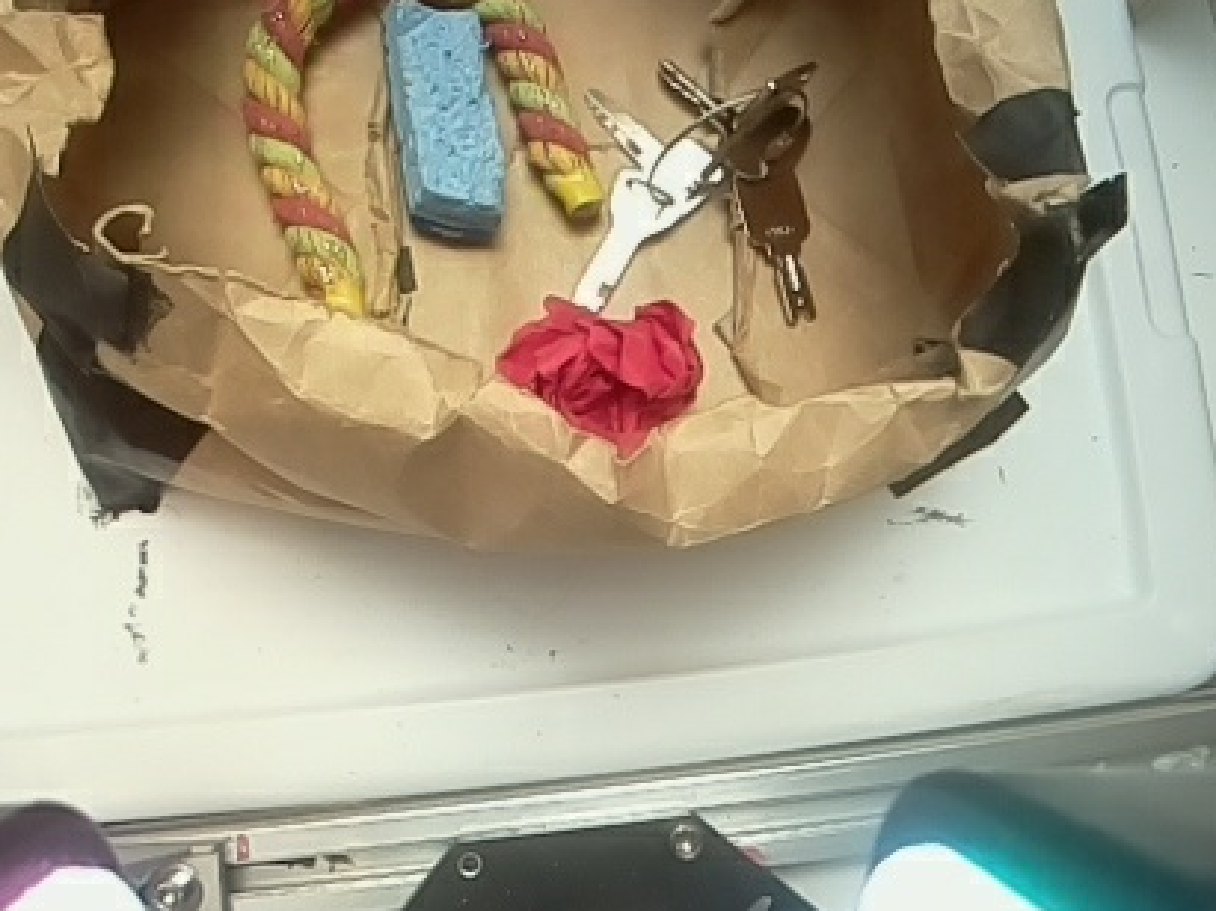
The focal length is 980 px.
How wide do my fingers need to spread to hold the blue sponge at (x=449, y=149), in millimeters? about 28mm
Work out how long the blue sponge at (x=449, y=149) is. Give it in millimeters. about 69mm
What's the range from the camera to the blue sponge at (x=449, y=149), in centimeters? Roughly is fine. about 28cm
